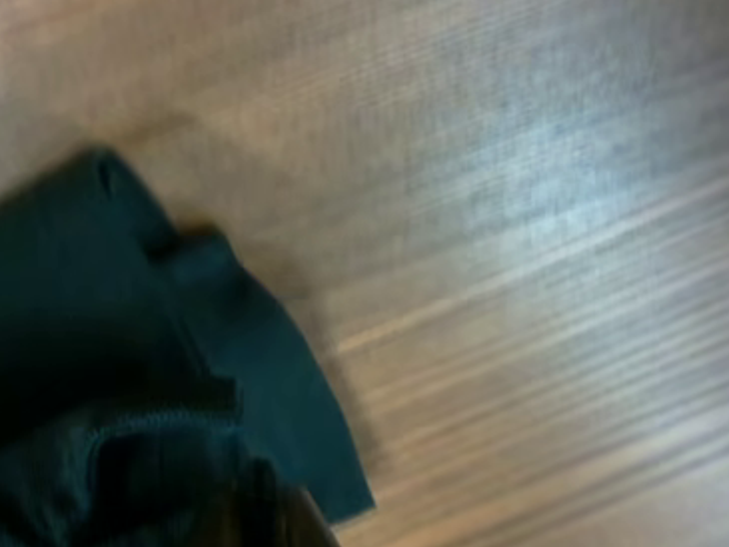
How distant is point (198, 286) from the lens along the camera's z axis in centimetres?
18.8

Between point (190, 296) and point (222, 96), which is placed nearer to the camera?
point (222, 96)

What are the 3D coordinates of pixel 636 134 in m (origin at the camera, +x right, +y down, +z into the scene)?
(0.081, -0.042, 0.209)

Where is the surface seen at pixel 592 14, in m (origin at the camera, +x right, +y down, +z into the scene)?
(0.061, -0.070, 0.185)

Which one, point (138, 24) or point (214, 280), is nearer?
point (138, 24)

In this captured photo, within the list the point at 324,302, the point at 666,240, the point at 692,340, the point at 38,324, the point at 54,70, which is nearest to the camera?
the point at 54,70

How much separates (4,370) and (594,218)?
190 mm

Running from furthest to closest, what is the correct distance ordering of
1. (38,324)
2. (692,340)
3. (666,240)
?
(692,340) → (666,240) → (38,324)

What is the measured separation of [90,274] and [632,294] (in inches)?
7.15

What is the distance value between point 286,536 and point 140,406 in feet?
0.443

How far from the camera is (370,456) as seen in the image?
0.800 feet

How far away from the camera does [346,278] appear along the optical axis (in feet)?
0.666

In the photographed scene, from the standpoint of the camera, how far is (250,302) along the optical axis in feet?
0.639

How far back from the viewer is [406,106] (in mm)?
182

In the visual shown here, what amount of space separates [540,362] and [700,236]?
0.067m

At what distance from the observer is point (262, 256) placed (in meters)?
0.191

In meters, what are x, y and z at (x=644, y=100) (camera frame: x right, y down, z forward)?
(0.081, -0.051, 0.203)

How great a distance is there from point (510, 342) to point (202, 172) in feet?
0.407

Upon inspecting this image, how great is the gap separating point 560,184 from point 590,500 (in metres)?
0.155

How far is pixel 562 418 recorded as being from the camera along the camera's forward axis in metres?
0.263

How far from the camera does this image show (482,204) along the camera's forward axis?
8.04 inches

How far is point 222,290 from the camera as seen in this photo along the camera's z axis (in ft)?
0.624

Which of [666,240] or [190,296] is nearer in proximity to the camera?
[190,296]
